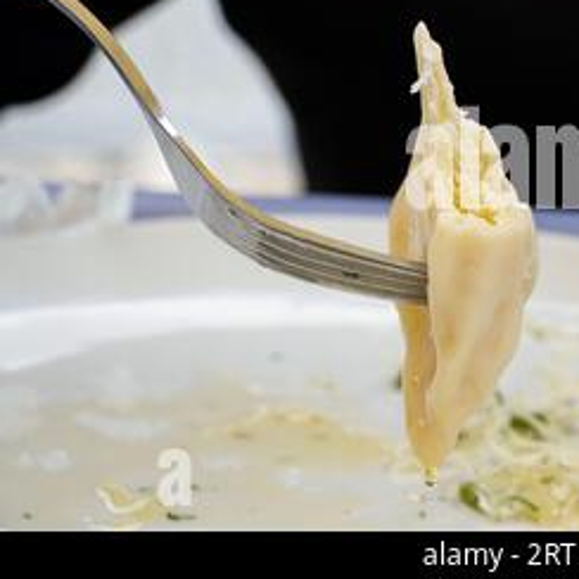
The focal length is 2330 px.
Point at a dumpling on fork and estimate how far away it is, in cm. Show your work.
Location: (461, 266)
Opposite edges: (423, 24), (433, 475)
Apparent span = √((433 − 423)² + (475 − 24)²) = 451 px
Actual span ≈ 7.6 cm
Distance from the camera = focal length × actual span / apparent span = 2330 × 7.6 / 451 = 39.3 cm
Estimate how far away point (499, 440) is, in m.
0.47
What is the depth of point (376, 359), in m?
0.50
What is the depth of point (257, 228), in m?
0.39
